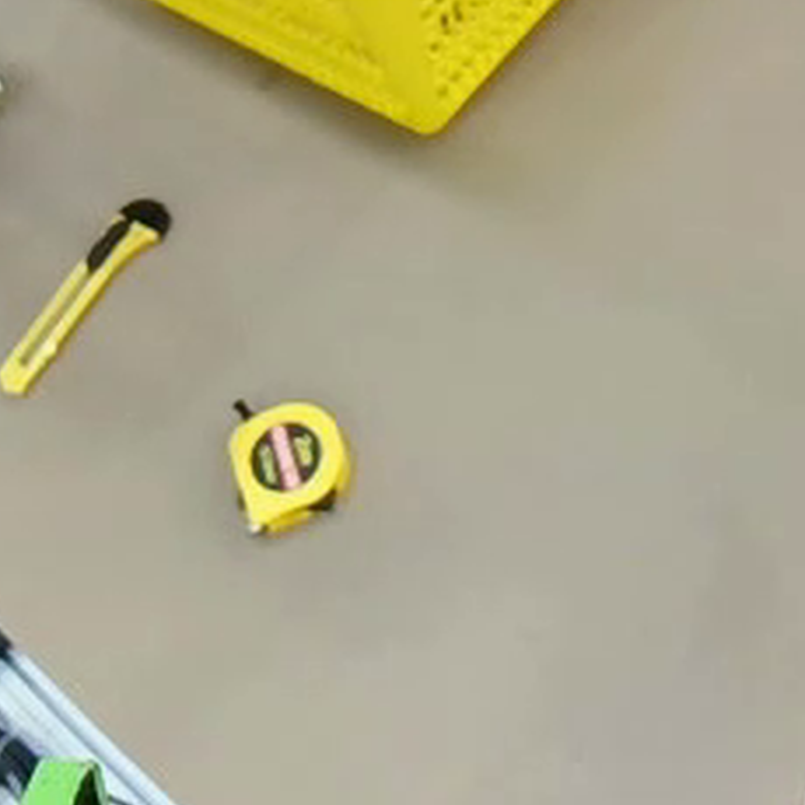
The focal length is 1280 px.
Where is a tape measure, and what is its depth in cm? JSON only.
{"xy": [288, 449], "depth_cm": 64.8}
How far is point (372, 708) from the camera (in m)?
0.602
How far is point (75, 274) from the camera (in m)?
0.742
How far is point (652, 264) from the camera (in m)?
0.673
